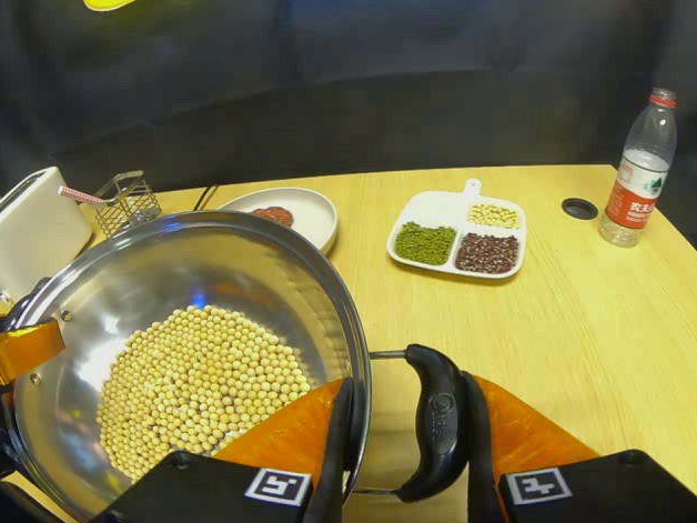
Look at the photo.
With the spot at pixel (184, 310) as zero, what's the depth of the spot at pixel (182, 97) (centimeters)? 27.6 centimetres
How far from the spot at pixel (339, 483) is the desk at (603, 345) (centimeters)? 31.0 centimetres
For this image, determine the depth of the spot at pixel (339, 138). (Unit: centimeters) 58.2 centimetres
